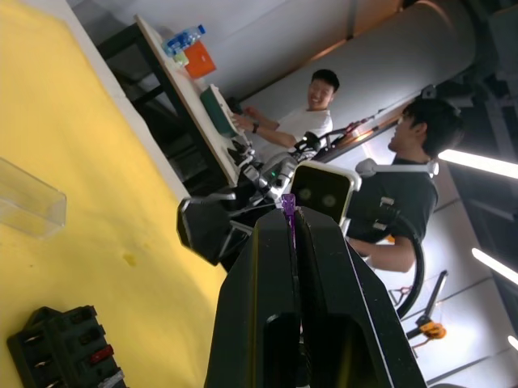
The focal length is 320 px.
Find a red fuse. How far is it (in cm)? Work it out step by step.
Position in the image: (107, 352)
Endpoints: (90, 362), (111, 349)
Apparent span = √((111 - 90)² + (362 - 349)²) = 25 px
Actual span ≈ 1.6 cm
Distance = focal length · actual span / apparent span = 320 · 1.6 / 25 = 20.5 cm
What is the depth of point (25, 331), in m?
0.195
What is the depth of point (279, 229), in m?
0.078
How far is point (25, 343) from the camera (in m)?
0.191
